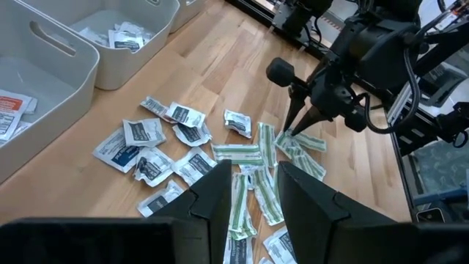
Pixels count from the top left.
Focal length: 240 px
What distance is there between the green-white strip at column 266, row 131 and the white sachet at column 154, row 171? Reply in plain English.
Taking depth into account, the green-white strip at column 266, row 131 and the white sachet at column 154, row 171 are 8.4 inches apart.
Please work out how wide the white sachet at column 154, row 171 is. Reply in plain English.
The white sachet at column 154, row 171 measures 1.8 inches across.
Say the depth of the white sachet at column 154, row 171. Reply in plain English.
From the lens, the white sachet at column 154, row 171 is about 11.5 inches away.
